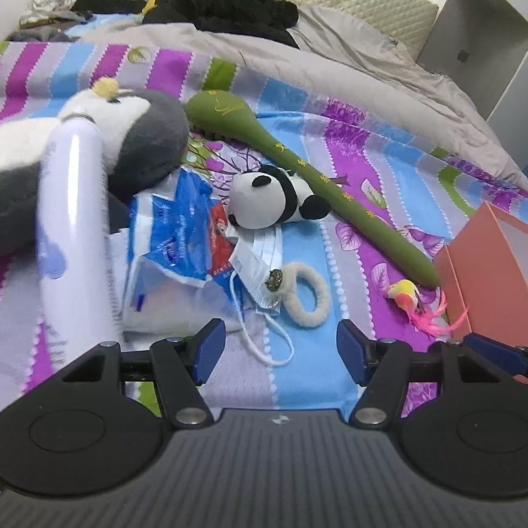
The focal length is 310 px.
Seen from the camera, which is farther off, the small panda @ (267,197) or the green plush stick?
The green plush stick.
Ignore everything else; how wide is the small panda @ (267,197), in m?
0.063 m.
